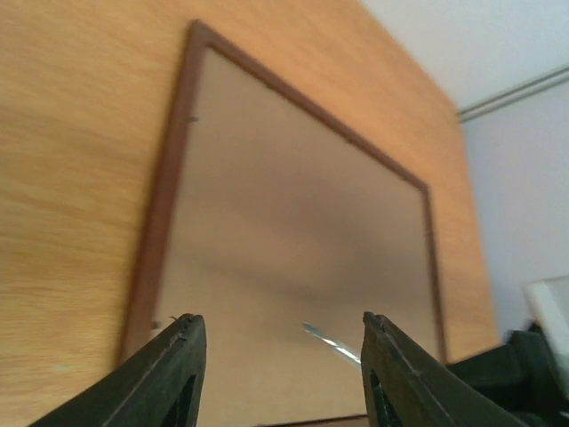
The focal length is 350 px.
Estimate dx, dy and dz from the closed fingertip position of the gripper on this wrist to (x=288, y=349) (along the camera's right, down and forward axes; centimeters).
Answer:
(0.5, 8.3, 19.9)

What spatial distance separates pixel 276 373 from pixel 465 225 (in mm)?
559

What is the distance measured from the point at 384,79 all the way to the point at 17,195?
551 millimetres

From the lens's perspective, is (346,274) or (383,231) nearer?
(346,274)

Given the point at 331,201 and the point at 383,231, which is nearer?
the point at 331,201

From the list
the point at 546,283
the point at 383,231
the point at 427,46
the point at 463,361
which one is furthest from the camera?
the point at 427,46

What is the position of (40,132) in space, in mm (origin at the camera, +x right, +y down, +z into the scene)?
(-146, -47, 209)

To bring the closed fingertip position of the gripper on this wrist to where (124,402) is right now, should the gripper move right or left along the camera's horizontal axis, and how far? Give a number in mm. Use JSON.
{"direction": "left", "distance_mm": 26}

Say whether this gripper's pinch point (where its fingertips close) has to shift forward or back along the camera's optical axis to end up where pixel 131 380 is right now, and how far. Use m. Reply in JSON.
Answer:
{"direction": "back", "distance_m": 0.035}

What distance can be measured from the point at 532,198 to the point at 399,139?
1.191 feet

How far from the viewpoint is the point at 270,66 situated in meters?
0.380

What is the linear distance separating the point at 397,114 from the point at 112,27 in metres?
0.463

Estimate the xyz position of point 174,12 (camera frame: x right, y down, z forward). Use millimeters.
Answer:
(-94, -174, 304)

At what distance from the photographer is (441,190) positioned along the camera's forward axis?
2.115 ft

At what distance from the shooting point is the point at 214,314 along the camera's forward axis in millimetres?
254

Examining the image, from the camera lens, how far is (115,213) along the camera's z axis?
228mm

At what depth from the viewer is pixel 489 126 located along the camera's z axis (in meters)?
0.816

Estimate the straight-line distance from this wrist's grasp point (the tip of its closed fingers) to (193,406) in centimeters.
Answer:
2.9

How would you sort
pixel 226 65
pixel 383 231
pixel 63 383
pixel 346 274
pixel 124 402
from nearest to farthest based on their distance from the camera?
pixel 124 402 < pixel 63 383 < pixel 226 65 < pixel 346 274 < pixel 383 231

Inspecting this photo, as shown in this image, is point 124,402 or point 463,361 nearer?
point 124,402

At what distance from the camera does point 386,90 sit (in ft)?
1.904

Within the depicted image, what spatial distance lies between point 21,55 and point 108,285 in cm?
15.1

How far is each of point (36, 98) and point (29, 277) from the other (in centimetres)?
10.9

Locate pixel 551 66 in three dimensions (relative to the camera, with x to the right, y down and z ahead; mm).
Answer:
(559, -299, 714)

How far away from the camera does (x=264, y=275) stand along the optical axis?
0.972 feet

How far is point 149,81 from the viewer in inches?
10.62

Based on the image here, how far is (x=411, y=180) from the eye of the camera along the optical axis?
54.4cm
